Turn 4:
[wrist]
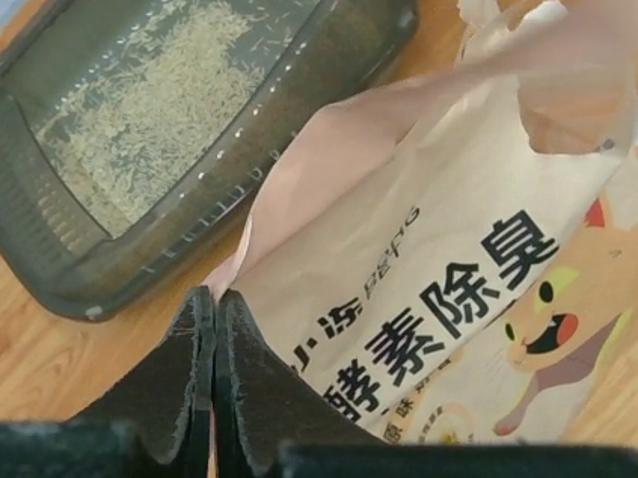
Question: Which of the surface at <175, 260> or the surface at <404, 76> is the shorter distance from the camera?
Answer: surface at <175, 260>

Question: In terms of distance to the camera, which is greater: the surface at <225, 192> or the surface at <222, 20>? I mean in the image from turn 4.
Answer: surface at <222, 20>

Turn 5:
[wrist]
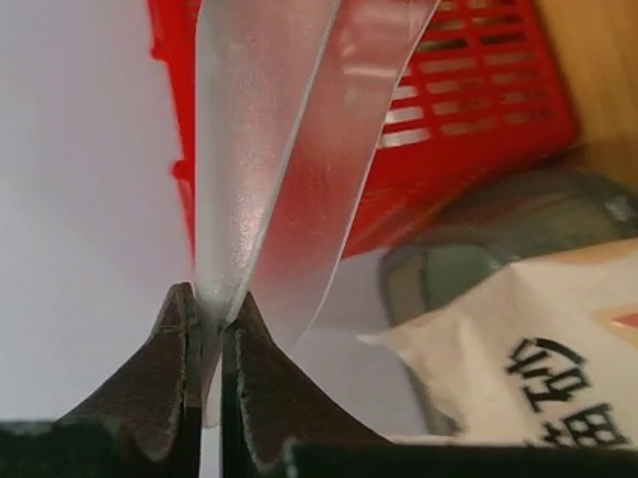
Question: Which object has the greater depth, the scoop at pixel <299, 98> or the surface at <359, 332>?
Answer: surface at <359, 332>

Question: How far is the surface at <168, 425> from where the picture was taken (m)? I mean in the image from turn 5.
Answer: 0.076

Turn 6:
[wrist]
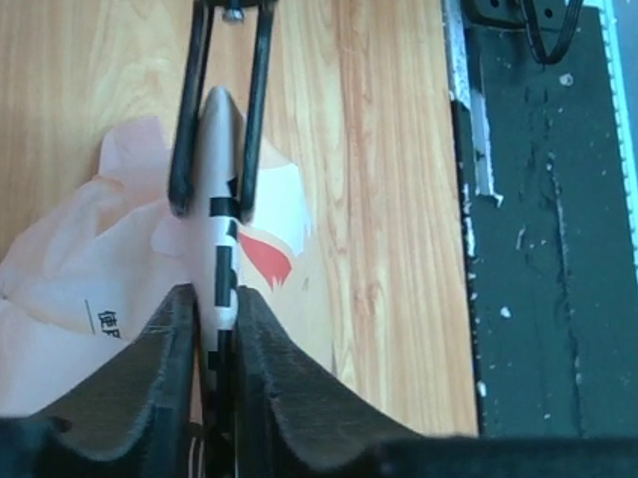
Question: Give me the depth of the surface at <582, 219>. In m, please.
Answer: 0.404

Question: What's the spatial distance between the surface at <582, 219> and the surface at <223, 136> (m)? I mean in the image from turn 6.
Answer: 0.326

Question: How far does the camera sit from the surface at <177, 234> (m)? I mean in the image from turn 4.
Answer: 0.423

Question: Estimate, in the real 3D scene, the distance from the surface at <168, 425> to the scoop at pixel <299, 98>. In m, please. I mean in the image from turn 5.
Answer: 0.068

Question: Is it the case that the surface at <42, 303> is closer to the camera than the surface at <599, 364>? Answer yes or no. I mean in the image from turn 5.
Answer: no

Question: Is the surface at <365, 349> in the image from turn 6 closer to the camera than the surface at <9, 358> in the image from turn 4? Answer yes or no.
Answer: yes

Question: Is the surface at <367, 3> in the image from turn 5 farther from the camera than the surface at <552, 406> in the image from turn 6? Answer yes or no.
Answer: no

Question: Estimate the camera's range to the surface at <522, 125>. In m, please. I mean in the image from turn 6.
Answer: 0.397

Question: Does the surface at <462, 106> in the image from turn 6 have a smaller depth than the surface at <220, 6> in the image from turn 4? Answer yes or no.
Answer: yes

